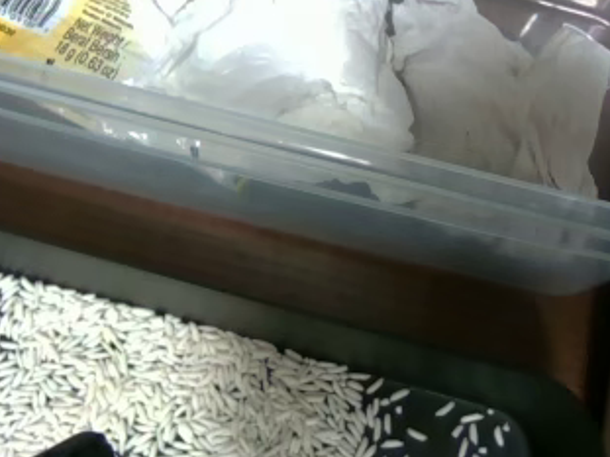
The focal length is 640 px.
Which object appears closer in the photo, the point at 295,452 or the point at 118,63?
the point at 295,452

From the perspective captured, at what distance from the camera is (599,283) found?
7.51 inches

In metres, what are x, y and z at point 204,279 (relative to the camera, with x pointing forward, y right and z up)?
(0.217, -0.032, -0.017)

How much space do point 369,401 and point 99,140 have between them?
0.360 feet

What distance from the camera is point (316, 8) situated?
20.2 cm

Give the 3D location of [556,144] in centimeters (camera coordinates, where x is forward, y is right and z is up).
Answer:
(17.1, 7.1, 2.4)

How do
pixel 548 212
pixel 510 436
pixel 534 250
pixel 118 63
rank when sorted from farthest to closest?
pixel 118 63, pixel 510 436, pixel 534 250, pixel 548 212

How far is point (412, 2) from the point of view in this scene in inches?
8.15

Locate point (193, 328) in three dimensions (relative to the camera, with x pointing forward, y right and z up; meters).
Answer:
(0.209, -0.034, -0.032)

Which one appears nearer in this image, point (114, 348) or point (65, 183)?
point (114, 348)

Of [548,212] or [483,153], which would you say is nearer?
[548,212]

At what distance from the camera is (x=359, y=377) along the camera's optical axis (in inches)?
7.88

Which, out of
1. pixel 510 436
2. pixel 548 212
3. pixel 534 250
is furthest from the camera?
pixel 510 436

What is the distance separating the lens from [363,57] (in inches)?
7.77

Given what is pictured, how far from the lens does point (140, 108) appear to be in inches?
5.19

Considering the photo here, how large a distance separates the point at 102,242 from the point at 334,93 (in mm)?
92

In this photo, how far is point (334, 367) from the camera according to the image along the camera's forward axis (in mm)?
202

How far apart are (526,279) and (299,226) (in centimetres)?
7.6

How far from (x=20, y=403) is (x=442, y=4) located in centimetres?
17.9

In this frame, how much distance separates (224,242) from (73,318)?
0.052m

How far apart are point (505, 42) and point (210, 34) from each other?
0.300 ft

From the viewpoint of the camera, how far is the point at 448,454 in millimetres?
192

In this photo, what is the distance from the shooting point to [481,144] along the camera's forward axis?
189 mm
